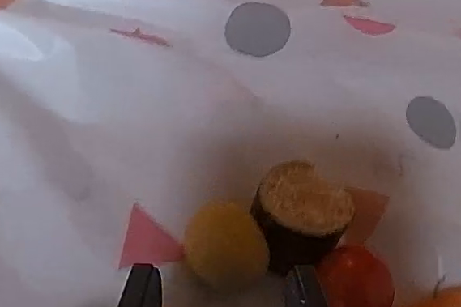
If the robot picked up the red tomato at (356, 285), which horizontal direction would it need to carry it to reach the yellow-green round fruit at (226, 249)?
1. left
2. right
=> 1
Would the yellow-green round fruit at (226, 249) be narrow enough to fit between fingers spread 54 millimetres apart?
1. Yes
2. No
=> 1
